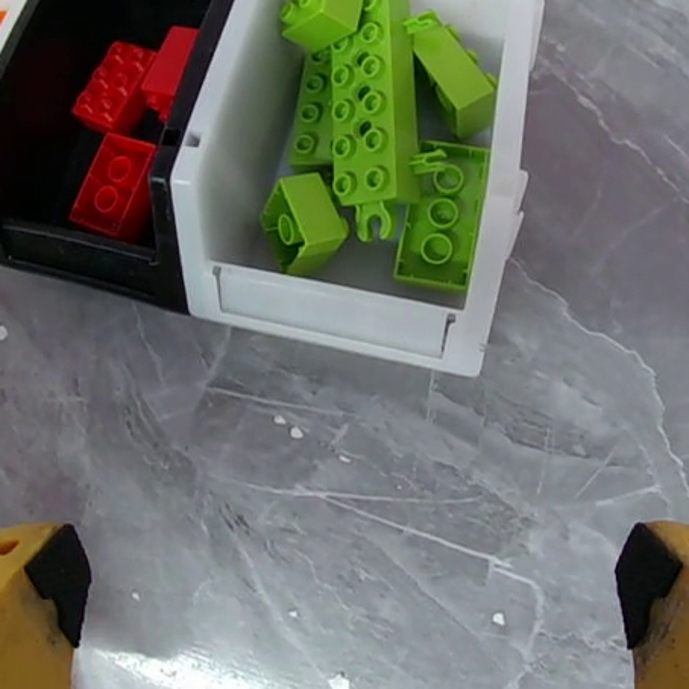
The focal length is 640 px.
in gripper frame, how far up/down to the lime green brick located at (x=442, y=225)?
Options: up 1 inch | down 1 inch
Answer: down 1 inch
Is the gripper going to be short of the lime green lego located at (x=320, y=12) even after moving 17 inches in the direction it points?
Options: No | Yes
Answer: No
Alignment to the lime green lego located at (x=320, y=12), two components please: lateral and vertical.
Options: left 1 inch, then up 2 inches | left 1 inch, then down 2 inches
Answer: left 1 inch, then up 2 inches
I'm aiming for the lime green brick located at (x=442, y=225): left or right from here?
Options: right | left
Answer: right
